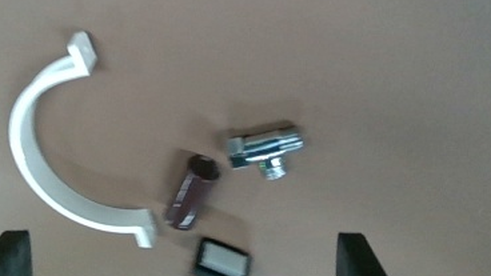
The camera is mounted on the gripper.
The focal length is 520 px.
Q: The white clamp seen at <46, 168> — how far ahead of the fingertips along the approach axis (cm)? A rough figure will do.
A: 29
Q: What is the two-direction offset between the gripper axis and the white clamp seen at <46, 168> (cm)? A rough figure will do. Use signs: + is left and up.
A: [+14, -5]
